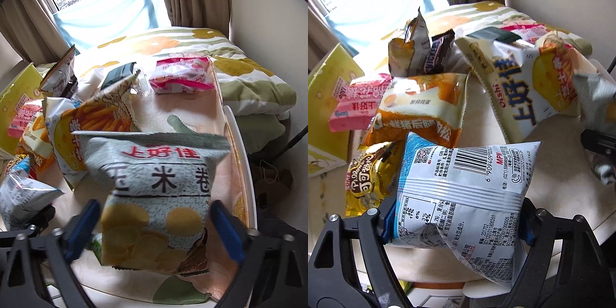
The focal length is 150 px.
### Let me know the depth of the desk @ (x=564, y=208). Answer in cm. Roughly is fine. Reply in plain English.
The camera is 11cm from the desk @ (x=564, y=208).

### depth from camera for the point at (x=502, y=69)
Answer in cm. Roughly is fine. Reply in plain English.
About 9cm from the camera.

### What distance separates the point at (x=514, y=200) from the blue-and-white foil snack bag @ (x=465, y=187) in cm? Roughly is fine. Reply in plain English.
I get 3cm.

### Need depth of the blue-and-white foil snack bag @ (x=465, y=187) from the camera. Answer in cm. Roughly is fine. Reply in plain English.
Roughly 7cm.

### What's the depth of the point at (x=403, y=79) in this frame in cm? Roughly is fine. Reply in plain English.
Estimated at 14cm.

